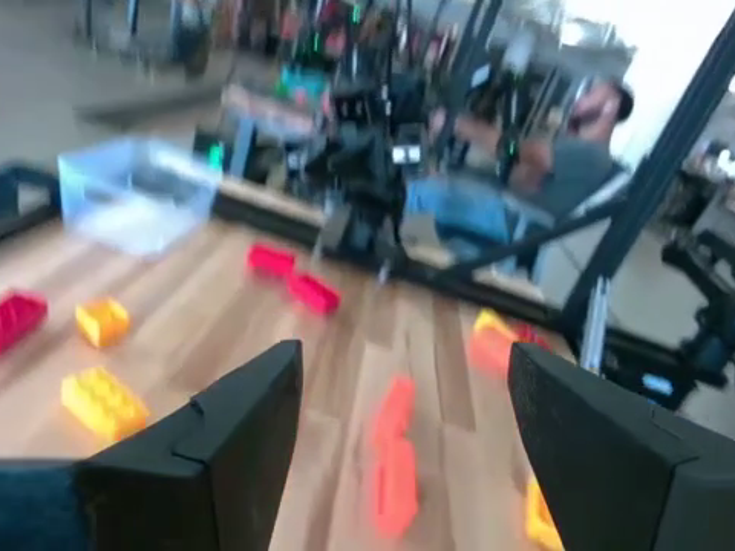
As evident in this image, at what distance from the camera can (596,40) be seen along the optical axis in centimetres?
333.1

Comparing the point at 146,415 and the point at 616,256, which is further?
the point at 616,256

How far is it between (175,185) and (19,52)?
4620 mm

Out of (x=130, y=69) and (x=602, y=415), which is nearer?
(x=602, y=415)

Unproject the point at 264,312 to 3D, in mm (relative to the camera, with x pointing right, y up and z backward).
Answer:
(-121, -44, -580)

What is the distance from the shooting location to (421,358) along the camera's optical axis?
60.2 cm

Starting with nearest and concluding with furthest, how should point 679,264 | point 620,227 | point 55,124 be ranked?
point 620,227, point 679,264, point 55,124

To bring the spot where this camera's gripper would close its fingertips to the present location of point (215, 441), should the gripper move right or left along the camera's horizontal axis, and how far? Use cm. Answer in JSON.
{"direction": "left", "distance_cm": 3.0}

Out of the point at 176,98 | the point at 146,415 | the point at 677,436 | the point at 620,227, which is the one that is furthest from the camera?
the point at 176,98

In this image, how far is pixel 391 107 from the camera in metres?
0.579

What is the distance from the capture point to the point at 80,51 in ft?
15.462

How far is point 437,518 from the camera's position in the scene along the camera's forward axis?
39.9 cm

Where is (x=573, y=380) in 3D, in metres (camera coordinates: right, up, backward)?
(0.036, -0.018, -0.085)

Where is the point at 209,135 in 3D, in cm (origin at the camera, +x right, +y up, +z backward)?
(-77.6, 68.5, -243.0)

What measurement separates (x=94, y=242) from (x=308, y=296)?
0.265 meters

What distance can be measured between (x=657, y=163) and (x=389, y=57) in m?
0.395

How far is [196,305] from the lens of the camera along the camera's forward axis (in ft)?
1.804

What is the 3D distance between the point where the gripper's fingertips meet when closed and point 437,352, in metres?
0.530

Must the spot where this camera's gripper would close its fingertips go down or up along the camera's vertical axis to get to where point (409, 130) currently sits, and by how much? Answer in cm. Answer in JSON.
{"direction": "up", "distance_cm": 19.2}

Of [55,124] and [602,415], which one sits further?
[55,124]

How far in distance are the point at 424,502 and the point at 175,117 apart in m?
4.309

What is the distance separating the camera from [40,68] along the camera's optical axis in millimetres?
4046

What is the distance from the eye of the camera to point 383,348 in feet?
1.952

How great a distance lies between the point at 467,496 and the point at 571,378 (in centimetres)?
38.9

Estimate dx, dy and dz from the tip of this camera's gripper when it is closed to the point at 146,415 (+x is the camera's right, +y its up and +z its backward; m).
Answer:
(-0.180, -0.087, -0.268)

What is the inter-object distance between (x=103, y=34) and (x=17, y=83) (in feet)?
4.710

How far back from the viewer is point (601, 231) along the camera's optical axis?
73.8cm
